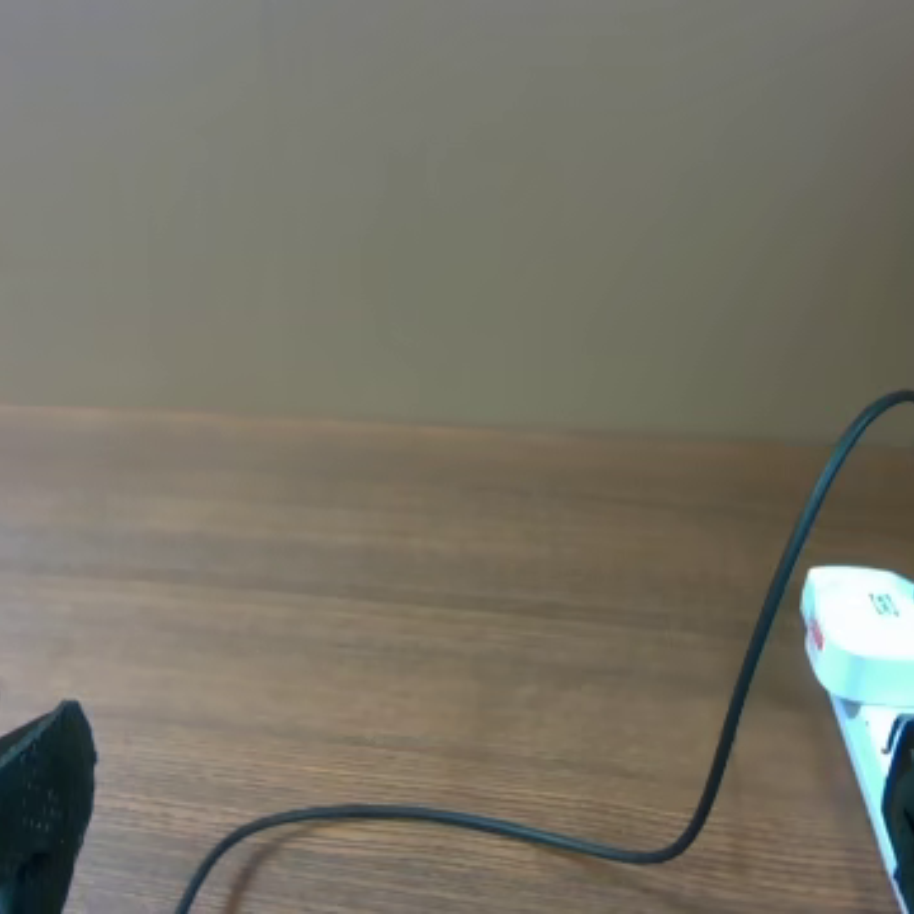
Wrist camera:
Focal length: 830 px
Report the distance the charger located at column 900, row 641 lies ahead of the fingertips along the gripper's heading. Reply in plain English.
Along the tool axis, the charger located at column 900, row 641 sits beyond the tool tip by 0.198 m.
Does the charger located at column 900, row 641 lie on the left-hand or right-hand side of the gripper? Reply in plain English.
From the hand's current position, the charger located at column 900, row 641 is to the right.
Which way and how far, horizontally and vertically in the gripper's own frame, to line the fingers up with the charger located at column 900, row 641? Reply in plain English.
The alignment correction needed for the charger located at column 900, row 641 in the tool frame is 0.163 m to the right and 0.134 m down.
